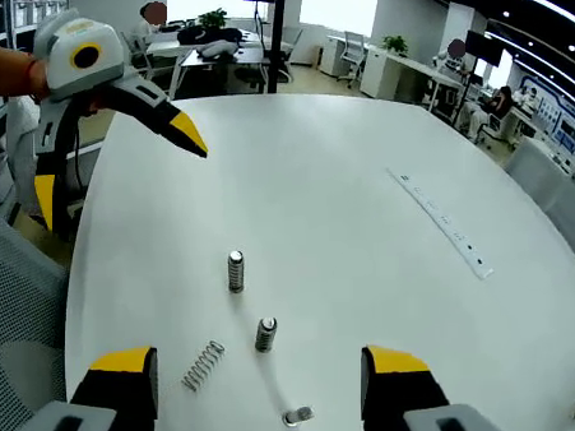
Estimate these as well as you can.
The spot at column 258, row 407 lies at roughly 0.195 meters from the camera.
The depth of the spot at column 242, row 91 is 2.640 meters.
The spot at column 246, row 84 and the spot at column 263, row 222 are 2.675 meters apart.
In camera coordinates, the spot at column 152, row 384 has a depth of 0.075 meters.
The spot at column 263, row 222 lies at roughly 0.367 meters from the camera.
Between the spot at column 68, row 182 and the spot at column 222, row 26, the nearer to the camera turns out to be the spot at column 68, row 182.
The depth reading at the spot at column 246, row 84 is 2.610 meters.
